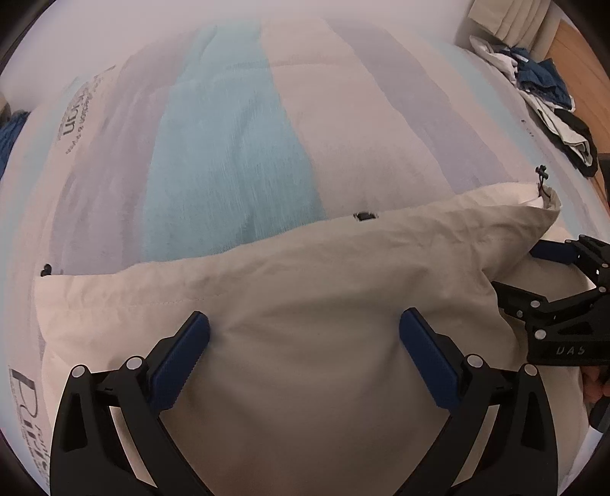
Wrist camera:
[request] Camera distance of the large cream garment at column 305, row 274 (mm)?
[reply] Depth: 123 millimeters.
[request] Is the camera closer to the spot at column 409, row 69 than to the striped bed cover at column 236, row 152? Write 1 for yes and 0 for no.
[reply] 0
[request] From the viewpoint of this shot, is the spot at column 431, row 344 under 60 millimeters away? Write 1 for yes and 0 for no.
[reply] 0
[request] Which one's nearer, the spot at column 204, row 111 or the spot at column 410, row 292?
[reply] The spot at column 410, row 292, it seems.
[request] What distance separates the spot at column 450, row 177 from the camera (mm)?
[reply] The camera is 188 millimeters from the spot at column 450, row 177.
